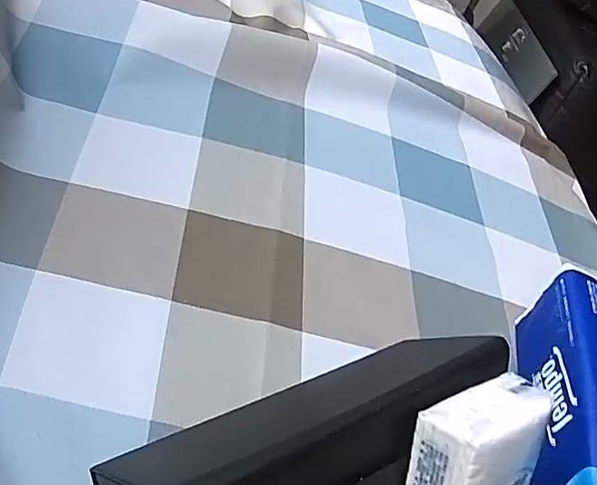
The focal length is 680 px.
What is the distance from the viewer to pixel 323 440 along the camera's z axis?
0.21 metres

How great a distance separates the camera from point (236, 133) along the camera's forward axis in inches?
15.92

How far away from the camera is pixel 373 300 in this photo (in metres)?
0.35

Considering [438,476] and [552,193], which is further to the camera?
[552,193]

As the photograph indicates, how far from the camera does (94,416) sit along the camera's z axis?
249 mm

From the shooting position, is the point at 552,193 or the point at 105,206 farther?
the point at 552,193

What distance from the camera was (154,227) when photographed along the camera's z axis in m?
0.33

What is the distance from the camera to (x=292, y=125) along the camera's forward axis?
42.9 centimetres

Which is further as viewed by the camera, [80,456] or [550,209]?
[550,209]

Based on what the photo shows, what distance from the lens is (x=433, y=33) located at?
64.2 cm

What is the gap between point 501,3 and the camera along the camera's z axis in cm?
123.5

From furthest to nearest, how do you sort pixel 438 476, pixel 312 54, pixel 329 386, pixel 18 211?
pixel 312 54
pixel 18 211
pixel 329 386
pixel 438 476

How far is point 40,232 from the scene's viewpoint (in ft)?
1.00

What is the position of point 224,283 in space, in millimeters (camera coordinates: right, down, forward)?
(-35, 19, 320)

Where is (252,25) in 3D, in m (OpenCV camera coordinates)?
(-0.033, -0.169, 0.506)

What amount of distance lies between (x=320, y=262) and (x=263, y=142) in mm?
95

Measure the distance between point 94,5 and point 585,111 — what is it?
0.84m

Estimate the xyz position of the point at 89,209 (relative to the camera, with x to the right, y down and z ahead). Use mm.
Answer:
(-102, -18, 324)

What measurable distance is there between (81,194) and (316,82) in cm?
20.1

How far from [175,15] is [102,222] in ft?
0.61

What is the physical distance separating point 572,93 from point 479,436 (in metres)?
0.93

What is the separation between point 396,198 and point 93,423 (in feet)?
0.79

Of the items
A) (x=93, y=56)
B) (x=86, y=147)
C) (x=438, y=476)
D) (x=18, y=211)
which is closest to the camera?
(x=438, y=476)
